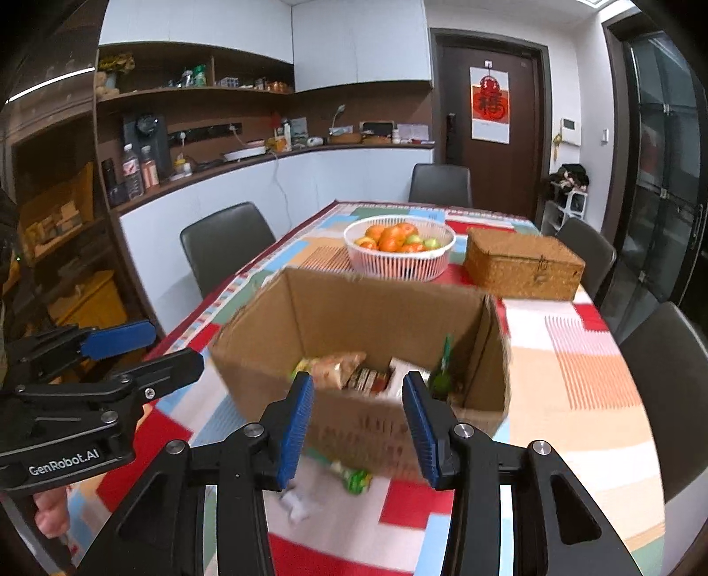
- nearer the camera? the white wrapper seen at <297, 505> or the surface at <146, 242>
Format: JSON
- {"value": "white wrapper seen at <297, 505>"}
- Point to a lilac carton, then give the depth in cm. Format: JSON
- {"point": null, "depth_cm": null}
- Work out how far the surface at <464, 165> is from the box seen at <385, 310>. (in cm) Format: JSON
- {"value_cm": 225}
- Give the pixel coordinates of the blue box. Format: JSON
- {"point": null}
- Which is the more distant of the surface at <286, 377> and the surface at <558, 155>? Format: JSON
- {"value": "surface at <558, 155>"}
